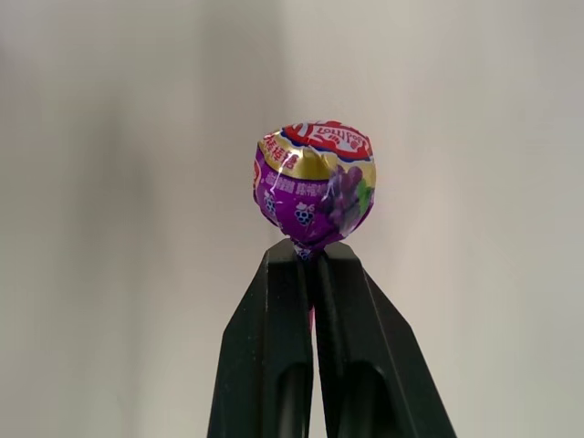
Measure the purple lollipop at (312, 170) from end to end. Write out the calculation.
True size ≈ 2.8 cm
Endpoints: (309, 122), (319, 250)
Apparent size = √((319 - 309)² + (250 - 122)²) = 128 px
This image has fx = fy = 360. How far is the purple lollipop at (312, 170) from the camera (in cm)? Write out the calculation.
Depth = focal length · true size / apparent size = 360 · 2.8 / 128 = 7.9 cm
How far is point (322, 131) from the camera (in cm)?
7.8
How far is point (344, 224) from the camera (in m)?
0.08
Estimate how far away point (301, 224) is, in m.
0.07
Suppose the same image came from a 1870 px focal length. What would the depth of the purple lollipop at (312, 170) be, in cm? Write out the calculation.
Depth = focal length · true size / apparent size = 1870 · 2.8 / 128 = 40.9 cm
